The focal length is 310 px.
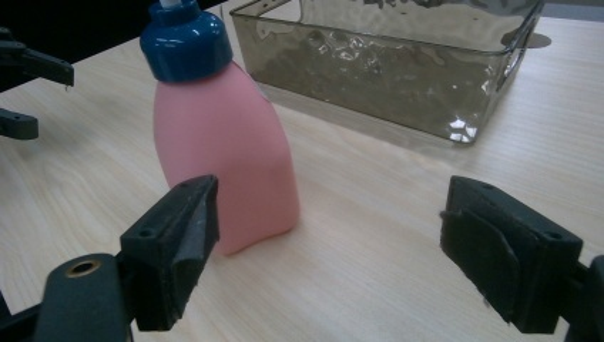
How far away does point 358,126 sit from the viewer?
281 millimetres

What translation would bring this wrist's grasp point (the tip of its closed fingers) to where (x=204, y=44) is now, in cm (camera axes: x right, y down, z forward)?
(-5.0, -5.9, 1.7)

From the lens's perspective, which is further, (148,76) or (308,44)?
(148,76)

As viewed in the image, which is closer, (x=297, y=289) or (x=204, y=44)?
(x=204, y=44)

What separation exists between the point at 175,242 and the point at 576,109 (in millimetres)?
334

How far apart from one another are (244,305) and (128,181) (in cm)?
16.1

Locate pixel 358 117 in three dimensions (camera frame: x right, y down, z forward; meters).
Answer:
(0.053, -0.050, 0.290)

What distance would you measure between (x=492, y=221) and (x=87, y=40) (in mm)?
1023

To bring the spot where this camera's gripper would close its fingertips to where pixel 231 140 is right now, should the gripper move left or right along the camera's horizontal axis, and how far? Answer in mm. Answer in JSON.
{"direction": "left", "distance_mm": 42}

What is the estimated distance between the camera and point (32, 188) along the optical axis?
0.900 feet

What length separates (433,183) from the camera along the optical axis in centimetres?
22.3

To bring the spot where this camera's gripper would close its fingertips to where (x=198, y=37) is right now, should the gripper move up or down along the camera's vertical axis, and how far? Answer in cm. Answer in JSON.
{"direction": "up", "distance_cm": 6.2}

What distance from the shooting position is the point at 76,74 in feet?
1.478

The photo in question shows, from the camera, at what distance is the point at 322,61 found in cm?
27.9

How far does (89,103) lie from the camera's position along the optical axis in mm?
379

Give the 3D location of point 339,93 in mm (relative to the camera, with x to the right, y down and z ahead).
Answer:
(36, -72, 290)

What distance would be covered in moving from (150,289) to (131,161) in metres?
0.255

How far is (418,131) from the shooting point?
0.872ft

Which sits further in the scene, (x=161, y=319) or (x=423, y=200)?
(x=423, y=200)

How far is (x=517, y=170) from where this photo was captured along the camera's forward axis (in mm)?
222

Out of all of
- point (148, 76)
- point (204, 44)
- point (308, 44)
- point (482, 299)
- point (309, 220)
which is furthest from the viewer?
point (148, 76)

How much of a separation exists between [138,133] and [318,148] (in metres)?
0.190

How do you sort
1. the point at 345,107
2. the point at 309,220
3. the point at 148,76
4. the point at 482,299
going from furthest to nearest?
the point at 148,76, the point at 345,107, the point at 309,220, the point at 482,299

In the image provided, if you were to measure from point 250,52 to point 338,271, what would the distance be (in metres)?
0.254

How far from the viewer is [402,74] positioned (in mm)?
236

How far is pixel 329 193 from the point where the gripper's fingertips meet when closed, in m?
0.117

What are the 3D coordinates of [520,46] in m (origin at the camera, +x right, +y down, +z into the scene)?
(0.168, -0.096, 0.236)
